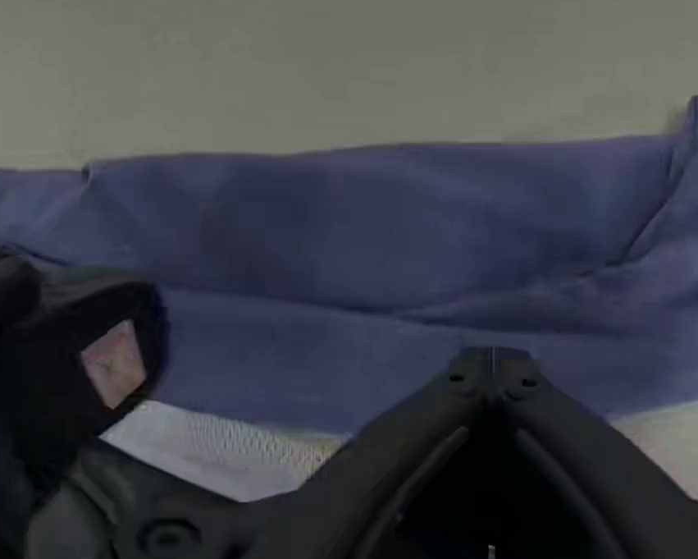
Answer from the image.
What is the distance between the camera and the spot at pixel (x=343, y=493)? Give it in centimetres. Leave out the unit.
6.6
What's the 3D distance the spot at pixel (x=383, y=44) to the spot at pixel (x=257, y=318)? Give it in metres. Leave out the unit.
0.191
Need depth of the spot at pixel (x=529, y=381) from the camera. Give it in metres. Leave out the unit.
0.088
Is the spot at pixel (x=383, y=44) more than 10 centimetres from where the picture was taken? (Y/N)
Y
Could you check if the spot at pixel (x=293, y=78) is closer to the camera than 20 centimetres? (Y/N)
N
